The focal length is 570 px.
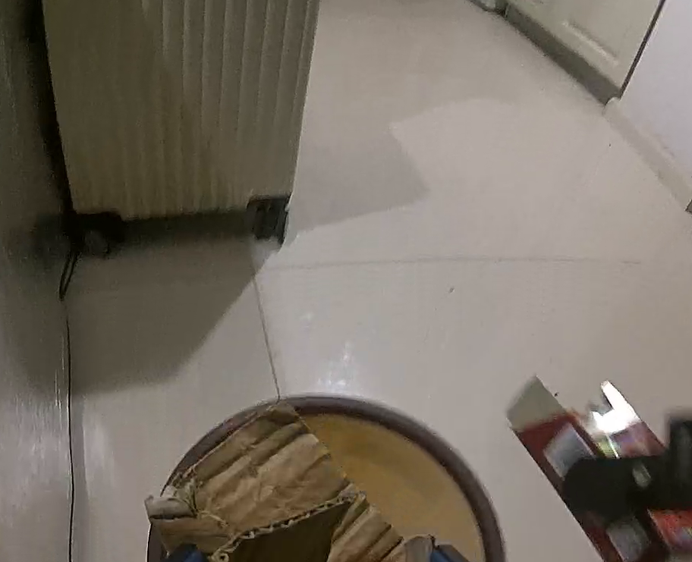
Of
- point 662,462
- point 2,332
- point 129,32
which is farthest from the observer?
point 129,32

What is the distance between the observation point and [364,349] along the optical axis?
2.581ft

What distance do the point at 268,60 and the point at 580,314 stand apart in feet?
2.120

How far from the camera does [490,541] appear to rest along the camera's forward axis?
0.353 m

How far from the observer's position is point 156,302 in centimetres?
78.5

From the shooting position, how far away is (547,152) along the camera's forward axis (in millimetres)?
1343

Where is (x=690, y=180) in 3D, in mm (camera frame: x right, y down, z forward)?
(919, -328, 1321)

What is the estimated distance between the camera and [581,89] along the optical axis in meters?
1.771

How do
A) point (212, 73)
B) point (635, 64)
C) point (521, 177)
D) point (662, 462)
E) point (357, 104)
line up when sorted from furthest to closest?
point (635, 64) > point (357, 104) > point (521, 177) > point (212, 73) > point (662, 462)

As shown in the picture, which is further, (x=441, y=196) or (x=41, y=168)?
(x=441, y=196)

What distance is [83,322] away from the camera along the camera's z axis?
73.6 cm

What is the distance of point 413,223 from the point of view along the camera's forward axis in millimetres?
1015

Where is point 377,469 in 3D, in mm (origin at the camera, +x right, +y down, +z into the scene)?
(27, 155, 450)

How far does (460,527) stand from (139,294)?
0.580 metres

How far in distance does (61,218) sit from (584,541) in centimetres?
85.3

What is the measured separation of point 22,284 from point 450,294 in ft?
2.055

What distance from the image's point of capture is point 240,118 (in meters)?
0.757

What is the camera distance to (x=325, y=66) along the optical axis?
1.478 m

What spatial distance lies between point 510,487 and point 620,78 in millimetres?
1450

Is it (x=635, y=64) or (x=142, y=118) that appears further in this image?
(x=635, y=64)

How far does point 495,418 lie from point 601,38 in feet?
4.896

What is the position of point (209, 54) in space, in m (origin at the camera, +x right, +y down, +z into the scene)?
(-0.166, -0.299, 0.676)

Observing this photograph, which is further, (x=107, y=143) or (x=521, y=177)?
(x=521, y=177)
